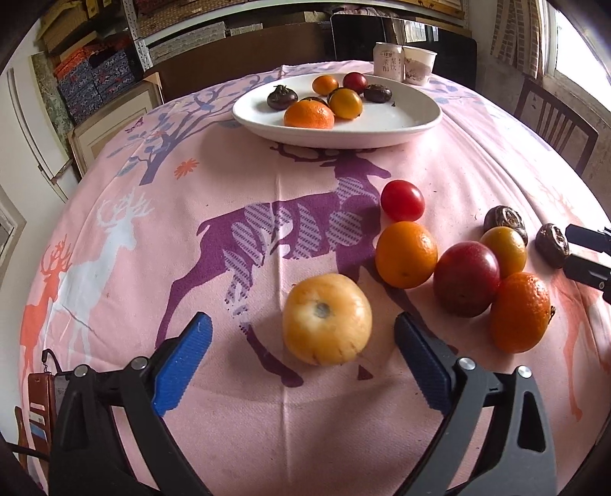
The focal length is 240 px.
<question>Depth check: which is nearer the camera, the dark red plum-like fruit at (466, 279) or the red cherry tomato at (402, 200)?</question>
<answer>The dark red plum-like fruit sits closer.</answer>
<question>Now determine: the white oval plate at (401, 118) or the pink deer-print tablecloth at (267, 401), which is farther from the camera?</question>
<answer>the white oval plate</answer>
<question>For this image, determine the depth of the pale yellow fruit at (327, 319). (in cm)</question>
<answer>9.2 cm, roughly.</answer>
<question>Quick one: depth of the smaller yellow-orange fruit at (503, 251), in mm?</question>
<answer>Depth: 98 mm.</answer>
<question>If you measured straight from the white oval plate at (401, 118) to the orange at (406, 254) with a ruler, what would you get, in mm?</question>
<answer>~225 mm</answer>
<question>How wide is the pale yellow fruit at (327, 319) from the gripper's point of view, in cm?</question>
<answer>My estimate is 3.9 cm.</answer>
